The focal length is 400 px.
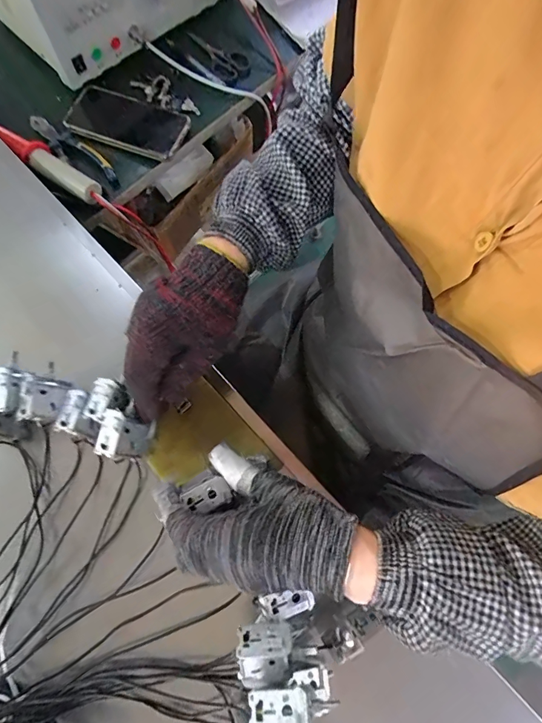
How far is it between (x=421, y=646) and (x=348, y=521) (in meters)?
0.086

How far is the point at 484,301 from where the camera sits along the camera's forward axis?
213 millimetres

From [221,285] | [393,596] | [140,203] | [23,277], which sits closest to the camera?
[393,596]

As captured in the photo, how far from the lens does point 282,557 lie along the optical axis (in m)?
0.266

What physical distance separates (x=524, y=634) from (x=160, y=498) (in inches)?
9.97

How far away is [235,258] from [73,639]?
1.187 feet

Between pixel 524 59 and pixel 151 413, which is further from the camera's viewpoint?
pixel 151 413

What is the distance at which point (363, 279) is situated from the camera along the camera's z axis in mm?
267

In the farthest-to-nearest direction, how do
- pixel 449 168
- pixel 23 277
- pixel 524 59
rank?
pixel 23 277, pixel 449 168, pixel 524 59

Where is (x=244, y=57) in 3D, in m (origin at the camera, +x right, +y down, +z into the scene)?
(-0.041, -0.470, 0.633)

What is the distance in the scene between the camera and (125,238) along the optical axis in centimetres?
72.9

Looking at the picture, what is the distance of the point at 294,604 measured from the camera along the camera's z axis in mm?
299

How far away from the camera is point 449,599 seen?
9.67 inches

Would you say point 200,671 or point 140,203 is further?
point 140,203

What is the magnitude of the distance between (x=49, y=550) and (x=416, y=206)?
431 mm

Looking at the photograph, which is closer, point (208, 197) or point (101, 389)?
point (101, 389)

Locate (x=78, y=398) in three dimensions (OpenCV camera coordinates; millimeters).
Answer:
(-172, 33, 358)

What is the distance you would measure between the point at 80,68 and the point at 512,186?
2.078 feet

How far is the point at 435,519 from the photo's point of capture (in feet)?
0.923

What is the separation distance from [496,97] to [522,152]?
0.028 m

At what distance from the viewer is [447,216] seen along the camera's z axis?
0.224 m

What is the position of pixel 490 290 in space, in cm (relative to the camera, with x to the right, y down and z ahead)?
(11.5, -3.7, 21.1)

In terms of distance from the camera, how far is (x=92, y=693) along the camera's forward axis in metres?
0.323
